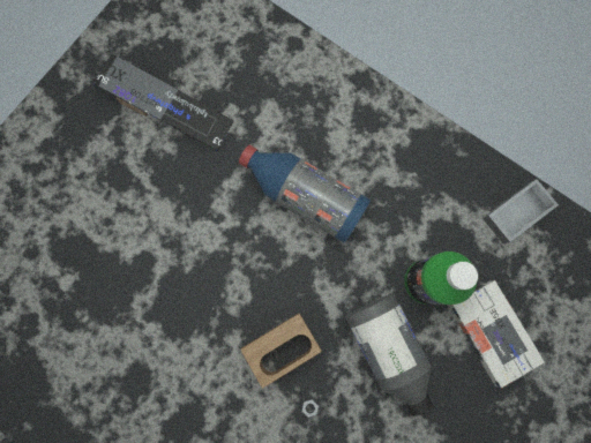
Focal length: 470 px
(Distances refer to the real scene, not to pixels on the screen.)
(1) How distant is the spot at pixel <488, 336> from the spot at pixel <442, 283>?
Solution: Approximately 5.9 inches.
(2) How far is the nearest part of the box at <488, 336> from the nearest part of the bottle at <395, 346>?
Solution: Approximately 2.7 inches.
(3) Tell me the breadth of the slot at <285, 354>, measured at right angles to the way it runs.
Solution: Approximately 1.1 inches.
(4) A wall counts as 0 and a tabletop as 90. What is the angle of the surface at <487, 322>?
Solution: Approximately 90°.
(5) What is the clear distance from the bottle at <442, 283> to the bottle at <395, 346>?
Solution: Approximately 1.0 inches.
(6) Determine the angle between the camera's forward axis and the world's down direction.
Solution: Approximately 10°.
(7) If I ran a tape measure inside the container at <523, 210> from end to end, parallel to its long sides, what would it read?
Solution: Approximately 3.1 inches.
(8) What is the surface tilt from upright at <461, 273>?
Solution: Approximately 90°.
